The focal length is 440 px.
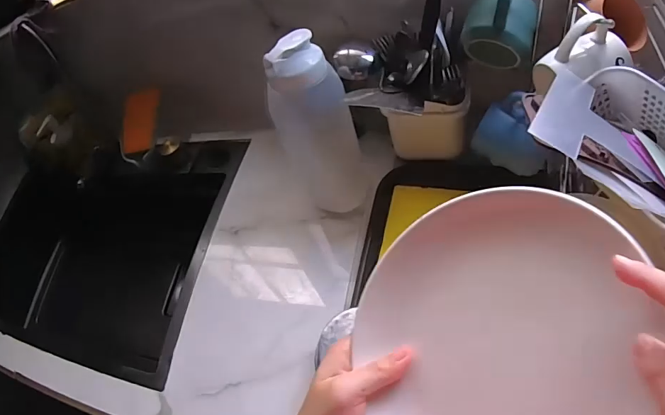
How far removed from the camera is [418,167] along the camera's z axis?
2.176ft

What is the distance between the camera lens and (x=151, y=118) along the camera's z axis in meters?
0.754

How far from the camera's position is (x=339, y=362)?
11.00 inches

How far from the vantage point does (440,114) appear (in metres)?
0.557

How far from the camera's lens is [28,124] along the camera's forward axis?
2.801 feet

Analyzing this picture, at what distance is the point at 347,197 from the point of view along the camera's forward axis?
0.618 m

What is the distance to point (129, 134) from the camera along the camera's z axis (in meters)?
0.773

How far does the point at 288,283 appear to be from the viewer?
59.4 cm

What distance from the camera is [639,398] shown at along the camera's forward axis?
16.9cm
